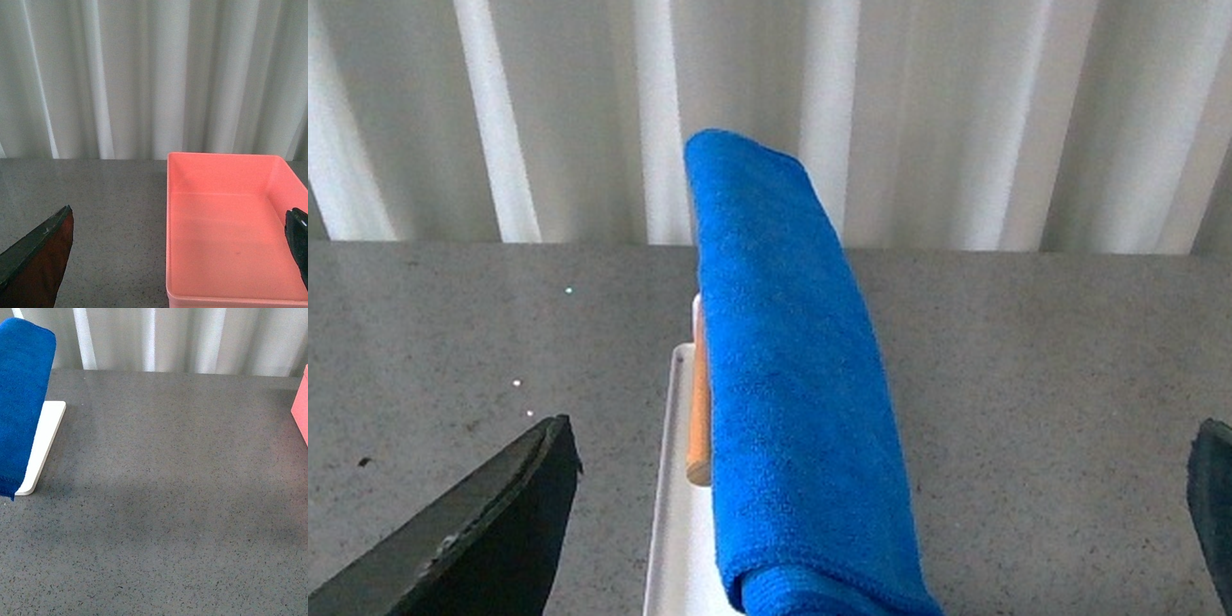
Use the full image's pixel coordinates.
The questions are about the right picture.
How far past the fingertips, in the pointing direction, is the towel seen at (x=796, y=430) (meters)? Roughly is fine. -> 0.16
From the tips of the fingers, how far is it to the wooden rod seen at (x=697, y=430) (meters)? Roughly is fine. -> 0.23
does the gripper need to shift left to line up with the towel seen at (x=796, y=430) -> yes
